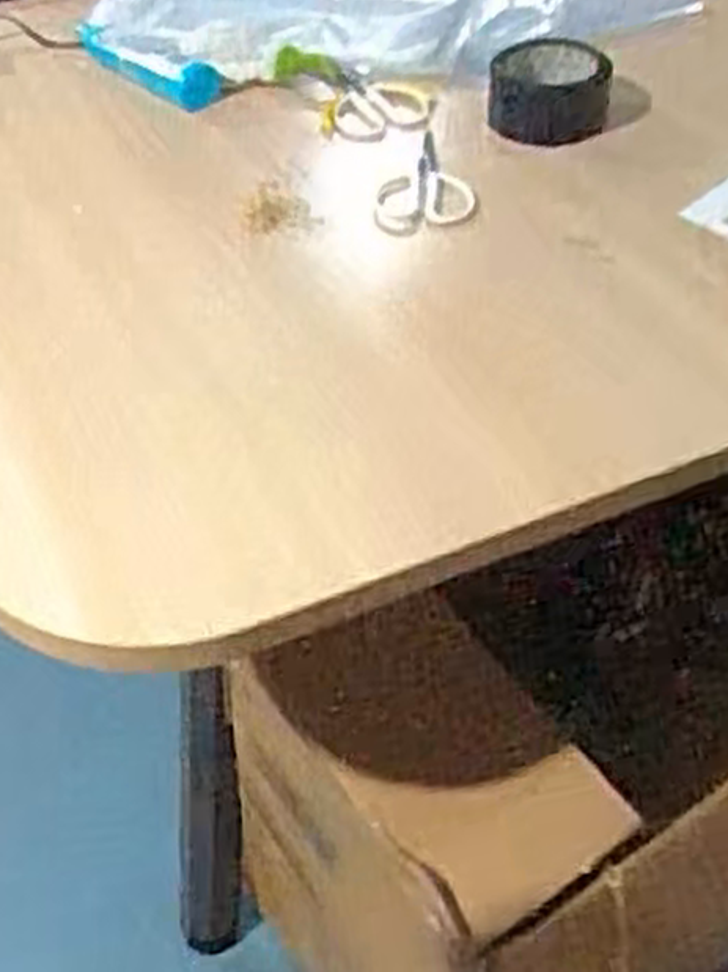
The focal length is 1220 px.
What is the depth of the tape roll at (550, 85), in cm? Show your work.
Edges: (487, 92), (610, 92)
Real span ~ 10.8 cm
Span in pixels = 610 - 487 = 123 px
Depth = focal length * real span / span in pixels = 1220 * 10.8 / 123 = 107.1 cm
